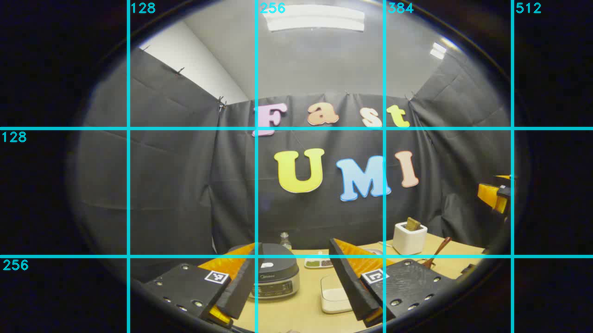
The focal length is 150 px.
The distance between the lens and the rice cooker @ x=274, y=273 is 30.8 centimetres.
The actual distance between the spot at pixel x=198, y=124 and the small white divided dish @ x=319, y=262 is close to 141.9 centimetres.
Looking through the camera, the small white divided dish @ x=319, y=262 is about 63.4 centimetres away.
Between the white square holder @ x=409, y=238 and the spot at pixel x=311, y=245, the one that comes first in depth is the white square holder @ x=409, y=238.
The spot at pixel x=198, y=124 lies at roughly 100.4 centimetres from the camera.
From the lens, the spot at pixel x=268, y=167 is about 105.3 centimetres away.
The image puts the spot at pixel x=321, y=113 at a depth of 113.6 centimetres.
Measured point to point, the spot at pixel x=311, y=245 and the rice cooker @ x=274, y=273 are 66.3 centimetres apart.
